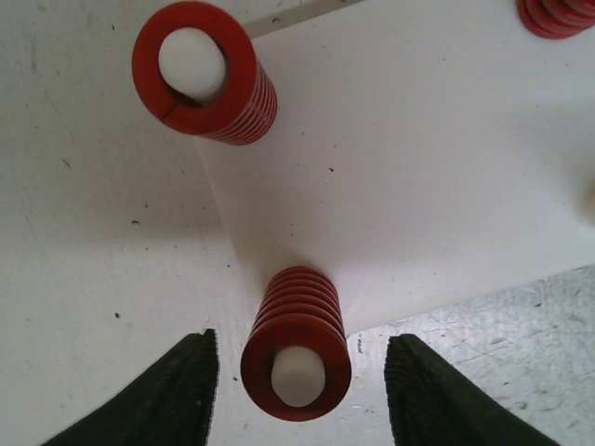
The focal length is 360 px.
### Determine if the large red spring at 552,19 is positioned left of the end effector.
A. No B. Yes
A. No

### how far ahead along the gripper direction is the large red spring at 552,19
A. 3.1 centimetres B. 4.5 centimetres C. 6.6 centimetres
C. 6.6 centimetres

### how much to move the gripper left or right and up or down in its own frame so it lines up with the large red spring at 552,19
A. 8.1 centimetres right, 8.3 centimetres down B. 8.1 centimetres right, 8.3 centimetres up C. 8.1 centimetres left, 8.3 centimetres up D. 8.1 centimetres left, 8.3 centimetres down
B. 8.1 centimetres right, 8.3 centimetres up

